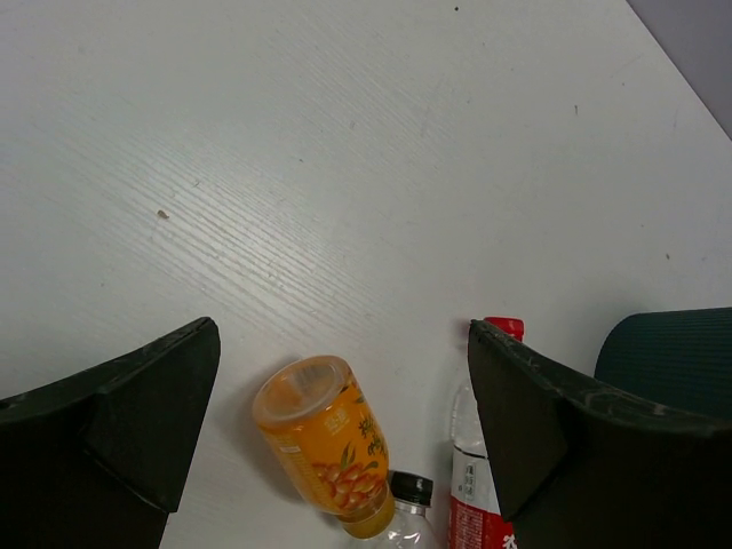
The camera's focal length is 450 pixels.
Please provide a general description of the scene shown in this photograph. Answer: Several containers lie near the bottom of a pale, lightly marked surface, between two dark gripper fingers. A dark green ridged object is partly visible at the right edge, and most of the remaining surface is empty apart from small specks.
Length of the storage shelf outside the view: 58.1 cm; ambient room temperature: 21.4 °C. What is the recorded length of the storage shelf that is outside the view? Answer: 58.1 cm
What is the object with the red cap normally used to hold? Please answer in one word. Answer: Liquid
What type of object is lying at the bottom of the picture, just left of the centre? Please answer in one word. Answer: Bottle
How much depth separates the loose orange bottle at (326, 447) from pixel (472, 148)? Roughly is fine. Don't use digits. Answer: One hundred forty-eight millimetres
